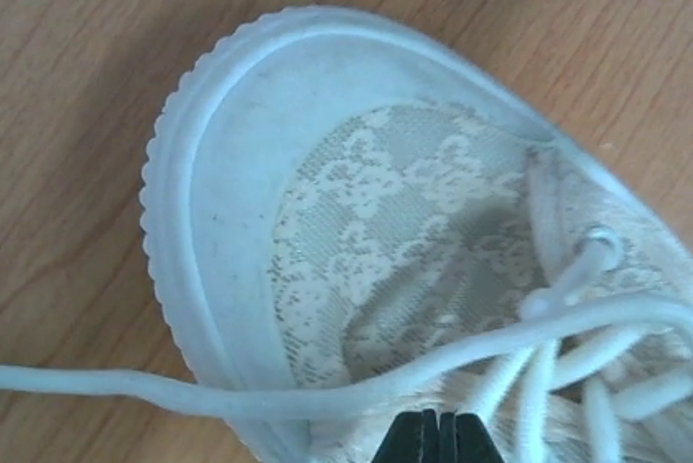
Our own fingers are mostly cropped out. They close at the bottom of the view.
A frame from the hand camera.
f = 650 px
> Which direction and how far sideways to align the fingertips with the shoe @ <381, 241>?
left 1.2cm
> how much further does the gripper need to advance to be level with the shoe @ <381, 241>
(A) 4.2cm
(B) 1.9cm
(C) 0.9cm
A
